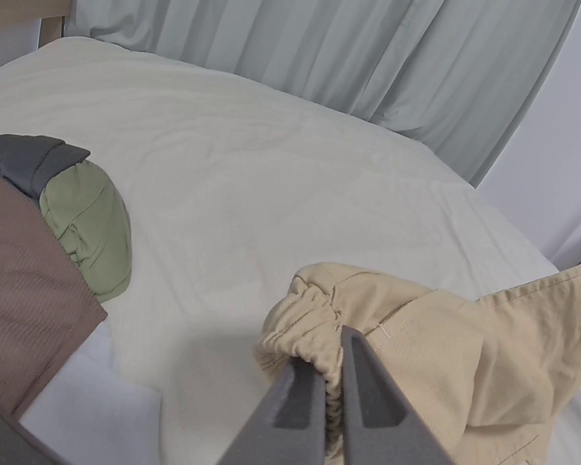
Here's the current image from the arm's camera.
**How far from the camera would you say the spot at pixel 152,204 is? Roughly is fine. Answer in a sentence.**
It's 29 cm away.

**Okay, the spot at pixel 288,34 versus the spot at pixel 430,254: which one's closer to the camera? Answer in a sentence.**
The spot at pixel 430,254 is closest.

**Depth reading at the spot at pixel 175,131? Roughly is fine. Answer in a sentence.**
That's 42 cm.

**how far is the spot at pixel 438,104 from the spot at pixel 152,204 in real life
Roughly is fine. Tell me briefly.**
About 153 cm, straight-line.

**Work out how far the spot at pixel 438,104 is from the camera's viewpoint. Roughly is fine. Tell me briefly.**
Looks like 119 cm.

